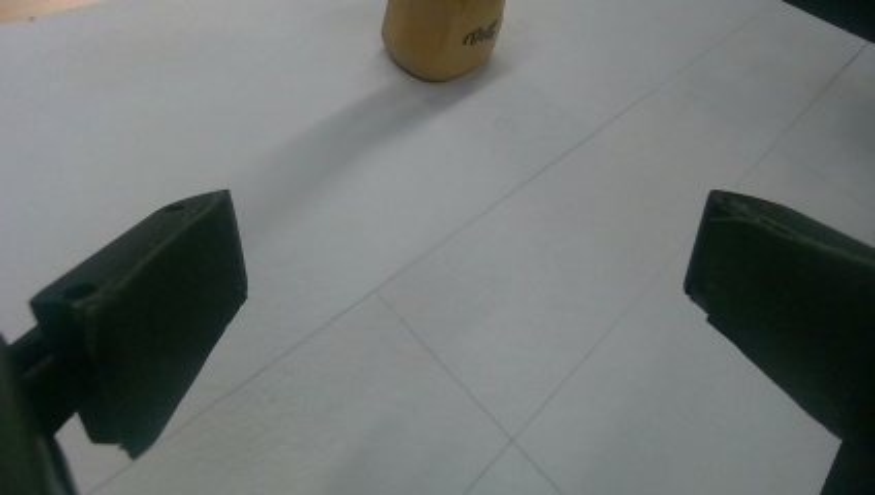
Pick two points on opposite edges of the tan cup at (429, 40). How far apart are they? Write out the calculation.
Real span ≈ 7.7 cm
Edge pixels: (384, 40), (496, 40)
Span in the image = 496 - 384 = 112 px
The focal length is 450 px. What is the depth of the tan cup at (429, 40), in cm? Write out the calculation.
Depth = focal length · real span / span in the image = 450 · 7.7 / 112 = 30.9 cm
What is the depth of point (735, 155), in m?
0.32
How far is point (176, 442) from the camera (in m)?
0.17
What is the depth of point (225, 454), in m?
0.17
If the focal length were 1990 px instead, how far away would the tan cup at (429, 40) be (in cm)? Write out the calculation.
Depth = focal length · real span / span in the image = 1990 · 7.7 / 112 = 136.8 cm
